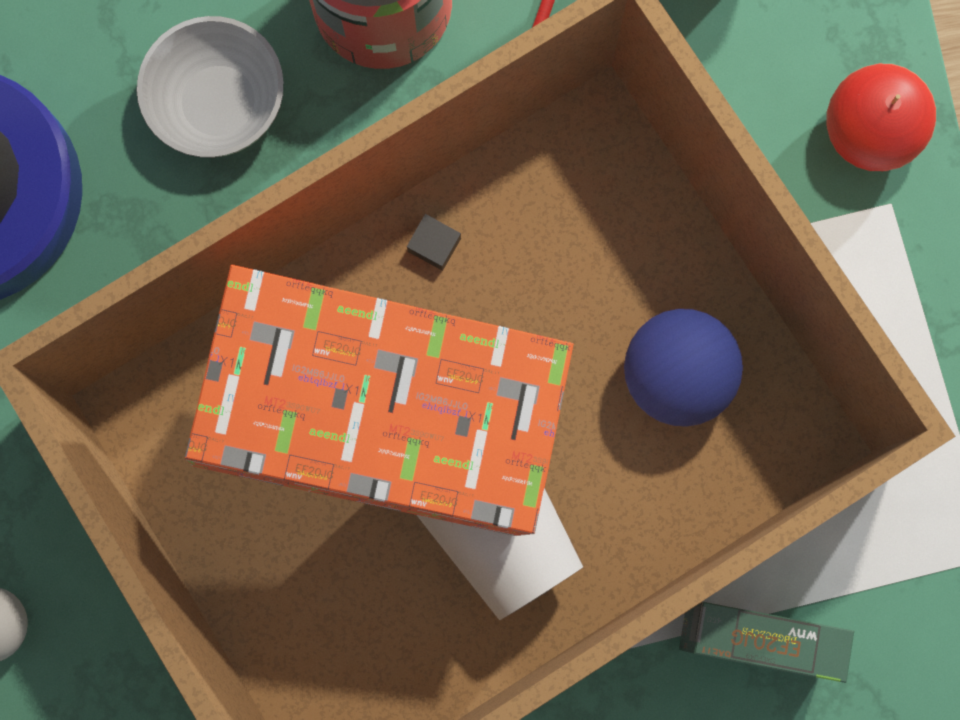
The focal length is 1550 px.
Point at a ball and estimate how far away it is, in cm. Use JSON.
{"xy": [683, 367], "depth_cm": 85.0}
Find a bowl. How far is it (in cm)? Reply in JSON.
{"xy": [210, 86], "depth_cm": 94.5}
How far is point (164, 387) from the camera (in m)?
0.917
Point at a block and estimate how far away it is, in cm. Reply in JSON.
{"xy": [434, 242], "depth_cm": 91.5}
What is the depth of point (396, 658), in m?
0.892
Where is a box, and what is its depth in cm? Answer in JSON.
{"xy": [379, 403], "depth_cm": 76.7}
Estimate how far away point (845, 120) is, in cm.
89.6
